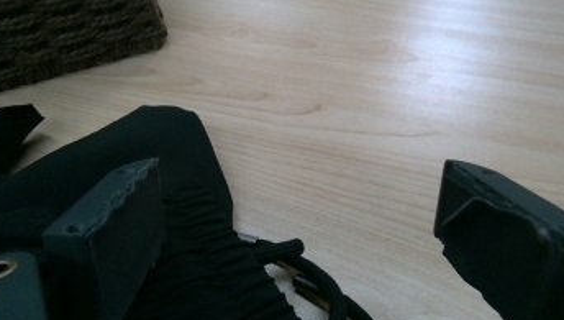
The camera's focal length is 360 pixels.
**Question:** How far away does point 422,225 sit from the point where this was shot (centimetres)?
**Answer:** about 16.1 centimetres

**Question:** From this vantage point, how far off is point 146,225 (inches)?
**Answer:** about 3.2 inches

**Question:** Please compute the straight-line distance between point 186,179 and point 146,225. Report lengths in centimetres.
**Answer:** about 8.5 centimetres

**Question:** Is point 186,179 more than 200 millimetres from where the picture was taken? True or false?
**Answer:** false

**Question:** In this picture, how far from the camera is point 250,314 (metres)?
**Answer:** about 0.105 metres

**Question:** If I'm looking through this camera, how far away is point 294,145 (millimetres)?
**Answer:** about 194 millimetres

